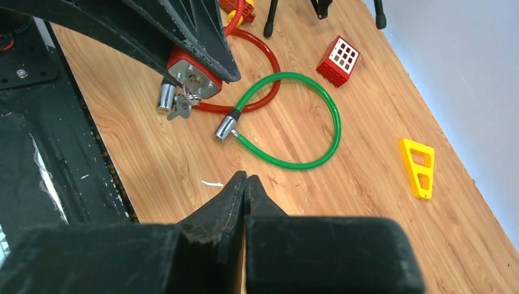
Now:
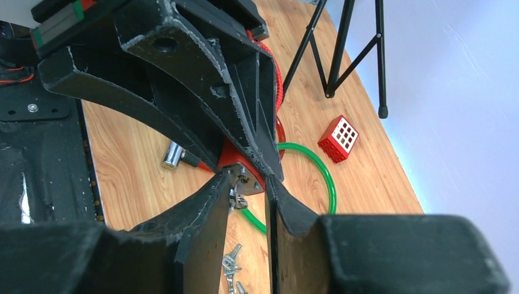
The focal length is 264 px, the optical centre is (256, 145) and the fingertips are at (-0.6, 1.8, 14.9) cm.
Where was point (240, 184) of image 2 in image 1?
[193, 85]
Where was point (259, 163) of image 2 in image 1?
[204, 57]
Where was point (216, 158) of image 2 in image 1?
[164, 62]
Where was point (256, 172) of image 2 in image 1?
[205, 69]
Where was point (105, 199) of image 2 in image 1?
[111, 149]
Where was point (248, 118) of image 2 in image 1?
[182, 11]
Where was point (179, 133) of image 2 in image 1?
[117, 38]
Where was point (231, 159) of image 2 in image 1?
[175, 58]
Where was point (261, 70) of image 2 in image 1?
out of view
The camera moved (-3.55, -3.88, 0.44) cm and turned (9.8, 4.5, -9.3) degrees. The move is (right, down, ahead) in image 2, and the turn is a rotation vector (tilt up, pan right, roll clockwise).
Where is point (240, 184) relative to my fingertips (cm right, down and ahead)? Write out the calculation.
Same point in image 1: (193, 85)
Lens distortion: small
With the camera's turn undone = (193, 85) rotated by (-9.8, -4.5, 9.3) degrees = (180, 119)
Parallax in y = 119 - 184 = -65 px
Pixels from centre = 119 - 145 = -26 px
Depth = (focal length × move down - pixels from centre × move ahead) / parallax = (264 × (-3.88) - (-26) × 0.44) / (-65) = (-1024.32 - (-11.44)) / (-65) = -1012.88 / (-65) = 15.6 cm
Right of the camera = (x - centre x) × depth / focal length = (240 - 256) × 15.6 / 264 = -0.9 cm
Down from the camera = (y - centre y) × depth / focal length = (184 - 145) × 15.6 / 264 = 2.3 cm
Offset = (right, down, depth) - fingertips = (-0.9, 2.3, 15.6) - (-0.6, 1.8, 14.9) = (-0.3, 0.5, 0.7) cm
Between the fingers? yes
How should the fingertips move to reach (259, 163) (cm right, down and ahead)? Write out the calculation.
Same point in image 1: (204, 57)
Lens distortion: small
With the camera's turn undone = (204, 57) rotated by (-9.8, -4.5, 9.3) degrees = (196, 95)
Parallax in y = 95 - 163 = -68 px
Pixels from centre = 95 - 145 = -50 px
Depth = (focal length × move down - pixels from centre × move ahead) / parallax = (264 × (-3.88) - (-50) × 0.44) / (-68) = (-1024.32 - (-22)) / (-68) = -1002.32 / (-68) = 14.7 cm
Right of the camera = (x - centre x) × depth / focal length = (259 - 256) × 14.7 / 264 = 0.2 cm
Down from the camera = (y - centre y) × depth / focal length = (163 - 145) × 14.7 / 264 = 1.0 cm
Offset = (right, down, depth) - fingertips = (0.2, 1.0, 14.7) - (-0.6, 1.8, 14.9) = (0.8, -0.8, -0.2) cm
Between the fingers? yes
